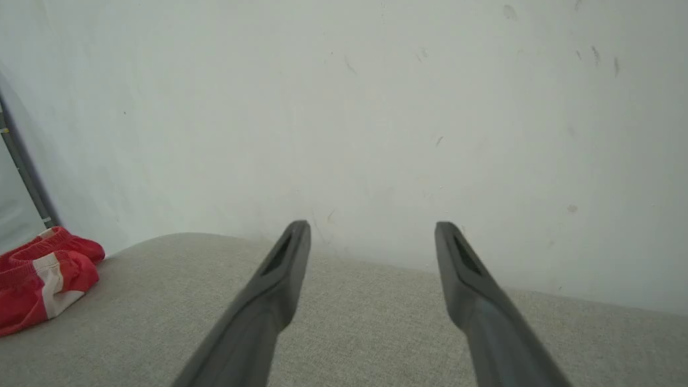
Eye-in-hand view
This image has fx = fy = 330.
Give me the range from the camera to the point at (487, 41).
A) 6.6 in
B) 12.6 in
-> B
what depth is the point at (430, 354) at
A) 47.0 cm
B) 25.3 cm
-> B
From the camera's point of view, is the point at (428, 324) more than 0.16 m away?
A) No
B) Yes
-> B
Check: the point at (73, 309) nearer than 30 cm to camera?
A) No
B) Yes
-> A
